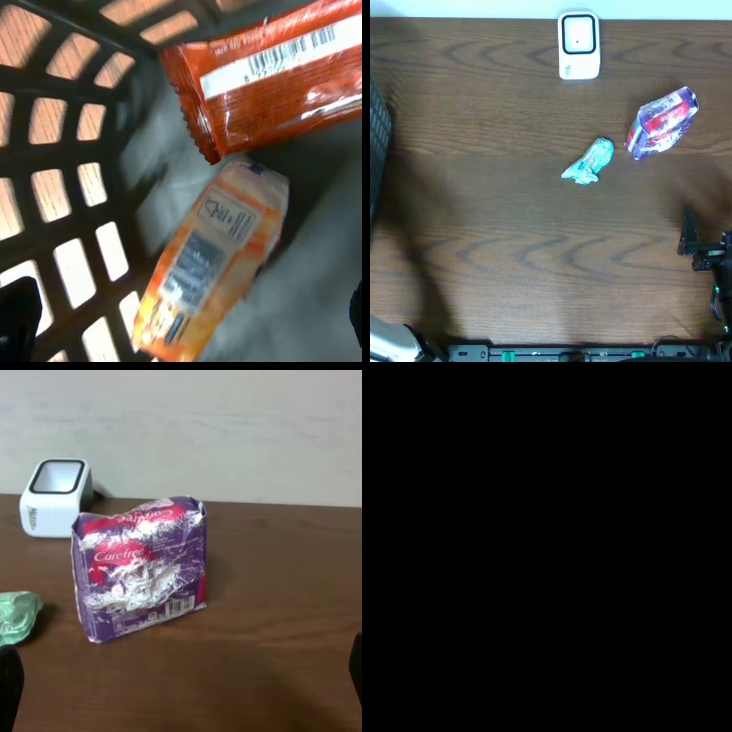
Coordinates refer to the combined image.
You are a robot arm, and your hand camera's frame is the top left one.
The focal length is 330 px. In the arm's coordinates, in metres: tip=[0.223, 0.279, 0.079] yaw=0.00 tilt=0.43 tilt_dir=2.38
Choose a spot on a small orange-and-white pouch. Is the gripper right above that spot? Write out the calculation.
Small orange-and-white pouch: at (215, 250)
Spot straight below the gripper: (203, 278)
Error right in the picture ≈ 0.004 m
Error up in the picture ≈ 0.008 m
Picture right, in the arm's axes = (cos(yaw), sin(yaw)) = (cos(0.00), sin(0.00)) = (1.000, 0.000)
Picture up, in the arm's axes = (-sin(yaw), cos(yaw)) = (0.000, 1.000)
Move = error right × picture right + error up × picture up = 0.004 × (1.000, 0.000) + 0.008 × (0.000, 1.000) = (0.004, 0.008) m
Goal = tip + move = (0.223, 0.279) + (0.004, 0.008) = (0.227, 0.287) m
Distance to move = √(0.004² + 0.008²) = 0.009 m
Lined up (within 0.02 m)? 0.009 < 0.02, so yes
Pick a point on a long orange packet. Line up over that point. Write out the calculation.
Long orange packet: at (332, 55)
Spot straight below the gripper: (203, 278)
Error right in the picture ≈ 0.037 m
Error up in the picture ≈ 0.073 m
Picture right, in the arm's axes = (cos(yaw), sin(yaw)) = (cos(0.00), sin(0.00)) = (1.000, 0.000)
Picture up, in the arm's axes = (-sin(yaw), cos(yaw)) = (0.000, 1.000)
Move = error right × picture right + error up × picture up = 0.037 × (1.000, 0.000) + 0.073 × (0.000, 1.000) = (0.037, 0.073) m
Goal = tip + move = (0.223, 0.279) + (0.037, 0.073) = (0.260, 0.352) m
Distance to move = √(0.037² + 0.073²) = 0.082 m
Lined up to begin with (within 0.02 m)? 0.082 ≥ 0.02, so no
